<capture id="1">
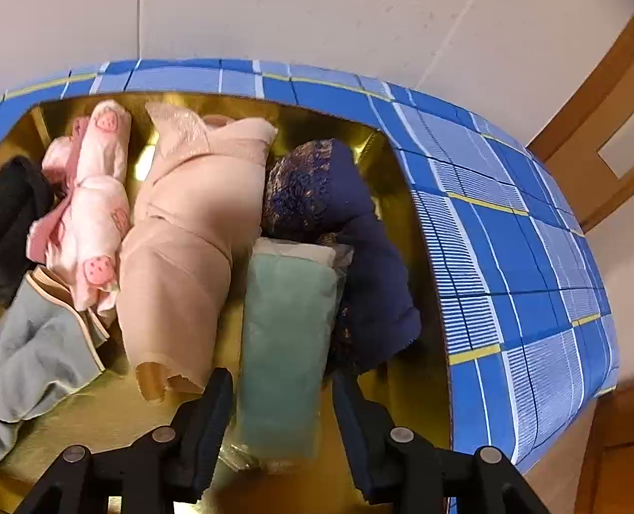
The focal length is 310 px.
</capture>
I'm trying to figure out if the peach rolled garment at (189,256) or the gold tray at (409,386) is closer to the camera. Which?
The peach rolled garment.
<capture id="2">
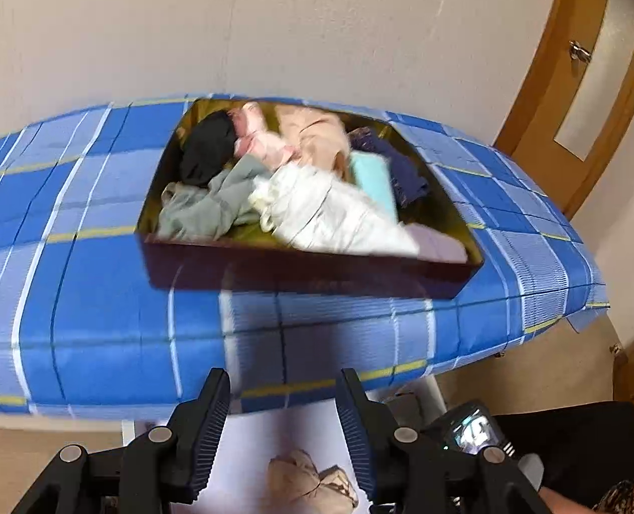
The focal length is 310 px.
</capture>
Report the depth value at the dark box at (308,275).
21.2 cm.
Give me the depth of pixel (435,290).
25.3 cm.
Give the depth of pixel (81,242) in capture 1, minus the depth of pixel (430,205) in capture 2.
-20.2 cm.
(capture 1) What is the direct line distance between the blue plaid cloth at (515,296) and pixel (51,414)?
36.8 cm.
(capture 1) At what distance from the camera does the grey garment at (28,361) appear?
8.3 cm.
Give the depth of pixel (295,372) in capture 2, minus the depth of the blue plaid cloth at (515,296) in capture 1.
-4.3 cm.
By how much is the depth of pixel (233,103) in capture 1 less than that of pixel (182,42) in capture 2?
20.2 cm.
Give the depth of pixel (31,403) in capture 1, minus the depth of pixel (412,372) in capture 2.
-16.8 cm.
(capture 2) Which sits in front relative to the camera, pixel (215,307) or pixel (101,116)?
Pixel (215,307).
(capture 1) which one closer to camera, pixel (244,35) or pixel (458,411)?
Pixel (458,411).
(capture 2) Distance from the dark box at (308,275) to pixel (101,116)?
42.8 cm.
